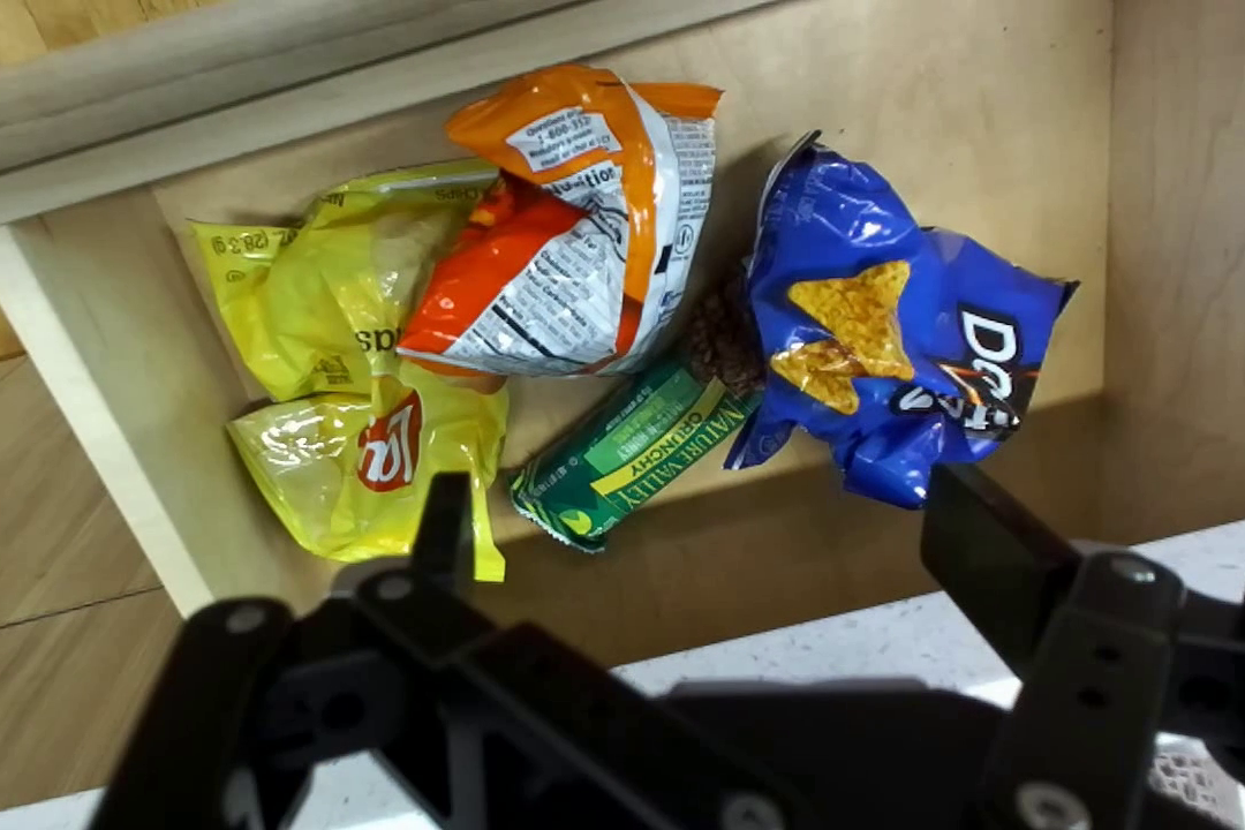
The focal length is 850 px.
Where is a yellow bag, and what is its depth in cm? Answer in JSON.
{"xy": [346, 447], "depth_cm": 30.5}
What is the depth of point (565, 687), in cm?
8.9
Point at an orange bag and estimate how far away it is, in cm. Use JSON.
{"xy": [557, 286], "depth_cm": 24.4}
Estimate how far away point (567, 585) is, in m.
0.367
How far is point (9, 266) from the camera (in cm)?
22.3
